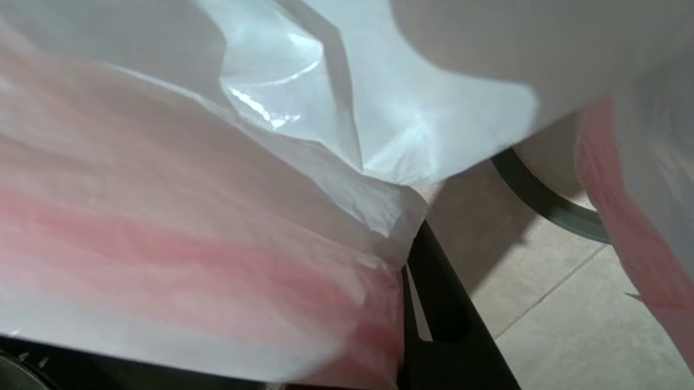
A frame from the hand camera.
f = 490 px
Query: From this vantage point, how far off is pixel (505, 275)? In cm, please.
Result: 46.0
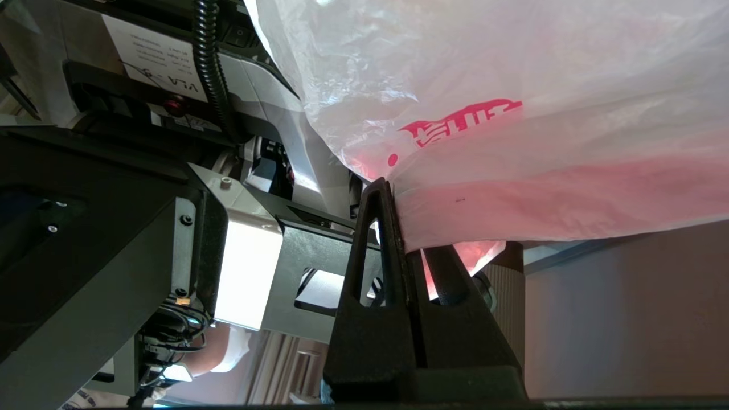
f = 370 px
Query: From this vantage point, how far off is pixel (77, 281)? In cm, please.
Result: 23.0
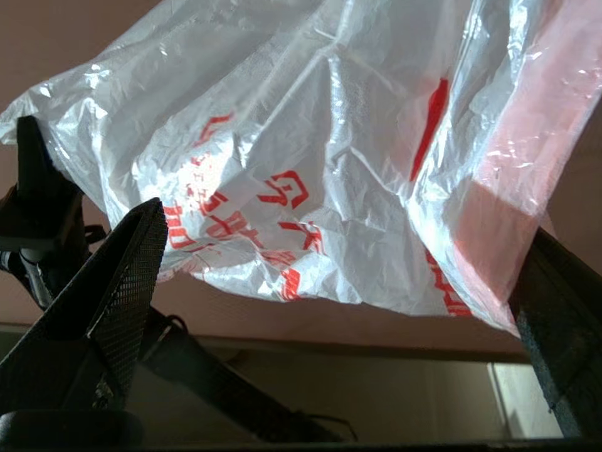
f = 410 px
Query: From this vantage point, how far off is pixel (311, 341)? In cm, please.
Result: 74.6
